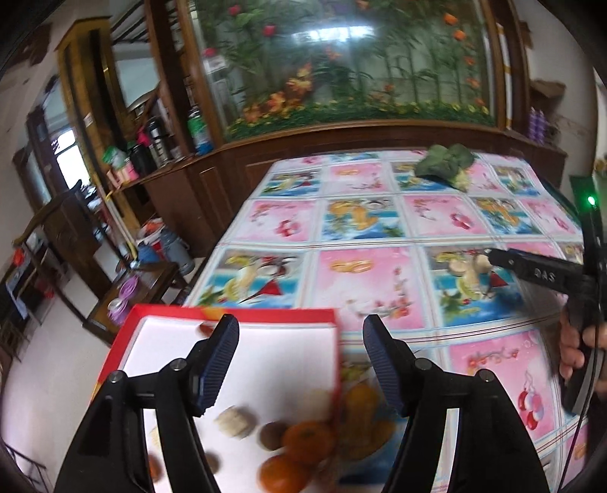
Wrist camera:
Which sits closer to the camera, the surface at (140, 380) or the surface at (161, 140), in this frame? Return JSON. Answer: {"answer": "surface at (140, 380)"}
the depth at the surface at (335, 249)? Measure in centimetres. Return JSON. Answer: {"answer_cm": 32.2}
How far is the surface at (229, 344) from where the picture was taken? Measure in centimetres. Return JSON. Answer: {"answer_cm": 10.0}
farther from camera: the surface at (264, 89) or the surface at (373, 385)? Return JSON. Answer: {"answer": "surface at (264, 89)"}
What's the depth of the surface at (381, 83) in this frame? Measure in centimetres. Return JSON. Answer: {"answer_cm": 97.4}
How far are the surface at (229, 344) and the surface at (335, 249) from each other? Measure in centimetres. Return JSON. Answer: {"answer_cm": 24.2}
